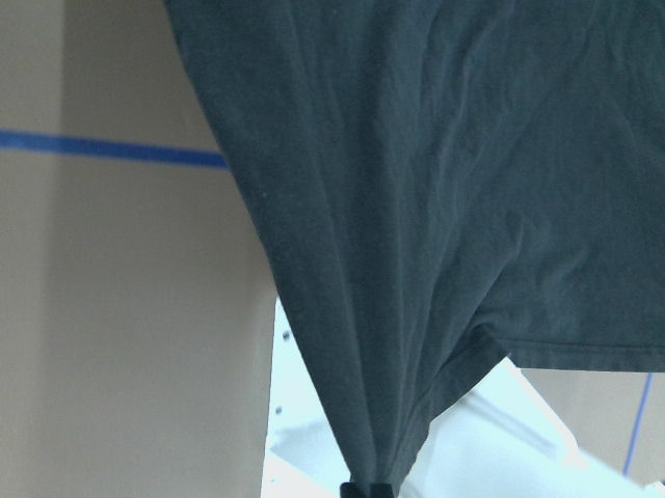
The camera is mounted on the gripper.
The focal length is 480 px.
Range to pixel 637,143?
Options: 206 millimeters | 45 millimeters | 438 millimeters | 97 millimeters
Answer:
438 millimeters
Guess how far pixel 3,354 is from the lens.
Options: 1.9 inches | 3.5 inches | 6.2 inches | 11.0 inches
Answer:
11.0 inches
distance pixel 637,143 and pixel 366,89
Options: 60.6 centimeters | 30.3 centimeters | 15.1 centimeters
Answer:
30.3 centimeters
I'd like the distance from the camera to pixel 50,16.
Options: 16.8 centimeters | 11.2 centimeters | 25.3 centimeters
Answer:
25.3 centimeters
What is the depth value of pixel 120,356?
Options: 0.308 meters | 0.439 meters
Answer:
0.308 meters
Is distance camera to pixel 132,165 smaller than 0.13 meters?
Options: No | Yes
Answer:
No
